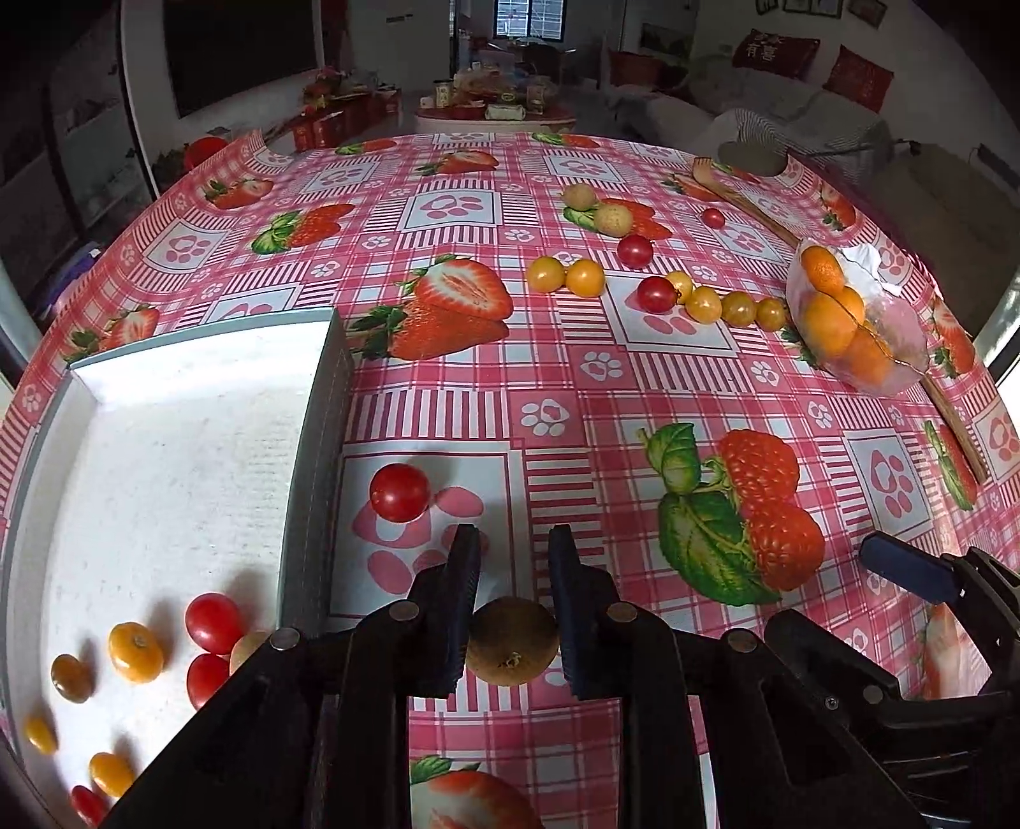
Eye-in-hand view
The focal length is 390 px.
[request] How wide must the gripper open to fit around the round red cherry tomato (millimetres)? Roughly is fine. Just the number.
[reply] 21
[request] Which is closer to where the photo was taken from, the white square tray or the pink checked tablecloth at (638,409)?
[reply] white square tray
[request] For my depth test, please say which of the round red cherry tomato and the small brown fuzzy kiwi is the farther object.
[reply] round red cherry tomato
